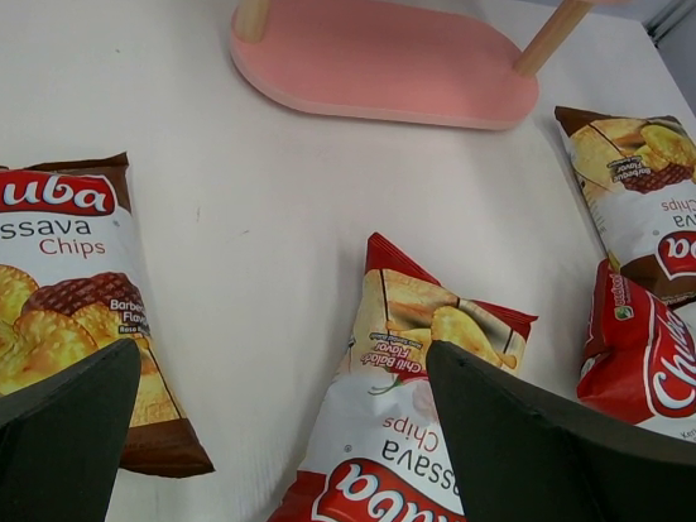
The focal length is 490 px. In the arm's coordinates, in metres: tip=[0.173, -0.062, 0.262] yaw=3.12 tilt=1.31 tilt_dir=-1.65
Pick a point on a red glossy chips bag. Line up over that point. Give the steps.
Red glossy chips bag: at (369, 518)
Spot straight below the gripper: (207, 453)
Offset right in the image ≈ 0.102 m
Offset up in the image ≈ -0.044 m
Image right, in the arm's axes = (cos(yaw), sin(yaw)) = (cos(3.12), sin(3.12)) = (-1.000, 0.022)
Image up, in the arm's axes = (-sin(yaw), cos(yaw)) = (-0.022, -1.000)
Move = offset right × image right + offset up × image up = 0.102 × (-1.000, 0.022) + (-0.044) × (-0.022, -1.000) = (-0.101, 0.046) m
Target = tip + move = (0.173, -0.062) + (-0.101, 0.046) = (0.072, -0.016) m
Length of the move = √((-0.101)² + 0.046²) = 0.111 m
Lined up to begin with (within 0.02 m)? 0.111 ≥ 0.02, so no
